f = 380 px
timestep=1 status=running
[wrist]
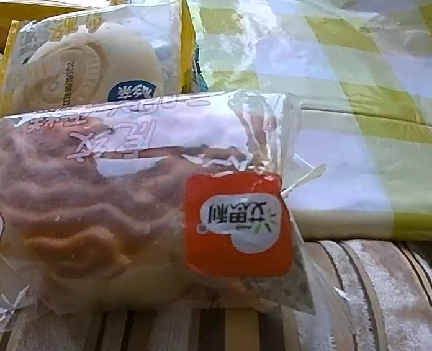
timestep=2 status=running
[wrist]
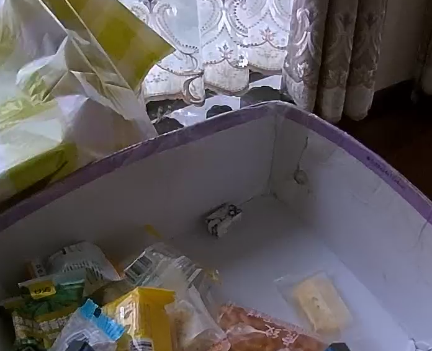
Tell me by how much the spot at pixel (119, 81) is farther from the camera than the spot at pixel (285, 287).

2.9 inches

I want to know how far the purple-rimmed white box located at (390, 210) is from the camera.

11.0 inches

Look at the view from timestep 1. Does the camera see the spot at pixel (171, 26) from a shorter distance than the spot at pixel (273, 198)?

no

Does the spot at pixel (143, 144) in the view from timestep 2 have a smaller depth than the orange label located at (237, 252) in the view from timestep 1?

no

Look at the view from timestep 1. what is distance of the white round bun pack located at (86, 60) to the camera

5.7 inches

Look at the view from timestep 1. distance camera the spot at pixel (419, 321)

4.6 inches

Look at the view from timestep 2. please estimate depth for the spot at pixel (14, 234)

10.5 inches

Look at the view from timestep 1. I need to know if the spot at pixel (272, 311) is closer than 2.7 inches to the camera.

no

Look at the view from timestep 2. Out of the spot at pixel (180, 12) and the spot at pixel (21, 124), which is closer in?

the spot at pixel (21, 124)

